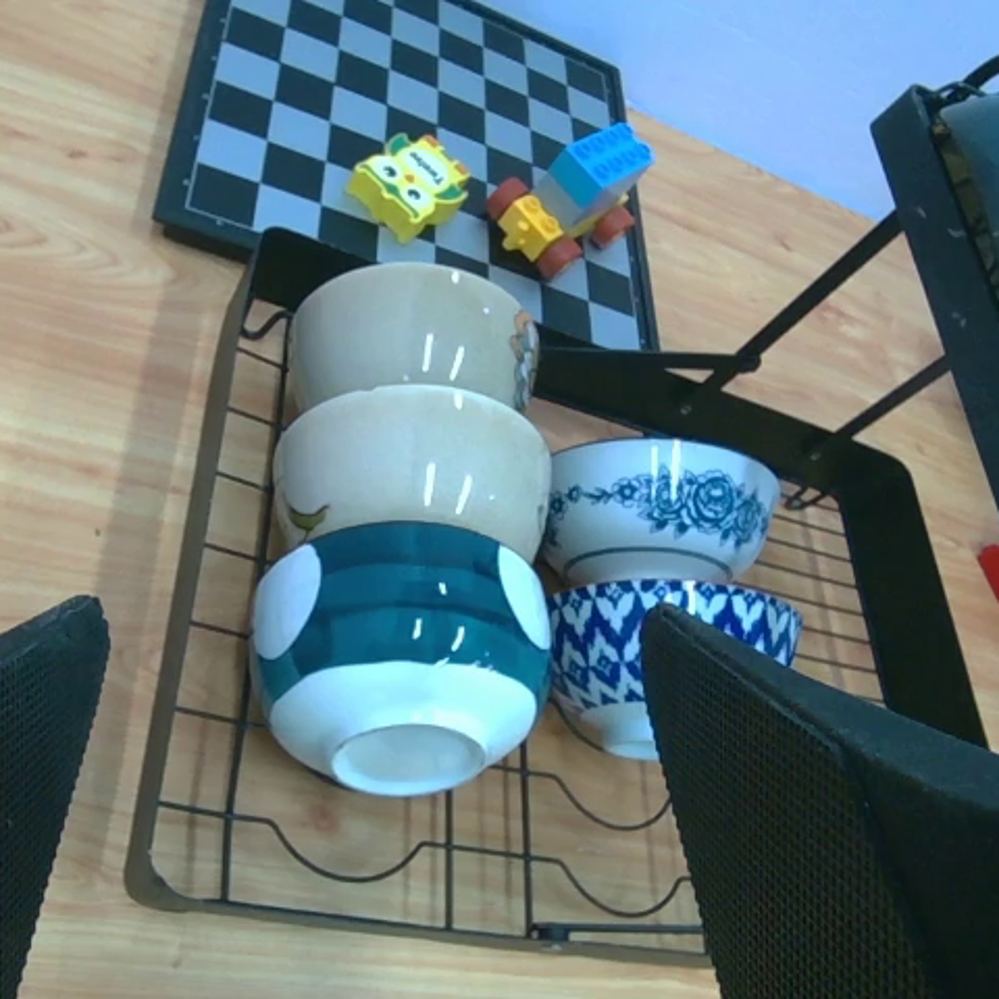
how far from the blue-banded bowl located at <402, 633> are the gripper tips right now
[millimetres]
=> 142 millimetres
